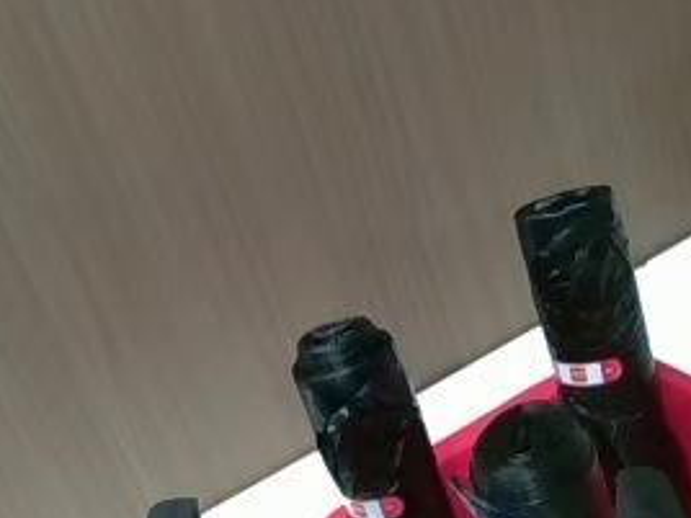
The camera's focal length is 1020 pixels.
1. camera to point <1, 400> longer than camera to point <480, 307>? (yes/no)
no
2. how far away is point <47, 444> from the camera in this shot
55.9 cm
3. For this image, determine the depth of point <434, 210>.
63.2 cm
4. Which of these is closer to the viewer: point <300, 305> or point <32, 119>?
point <32, 119>
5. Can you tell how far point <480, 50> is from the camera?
62.0 cm
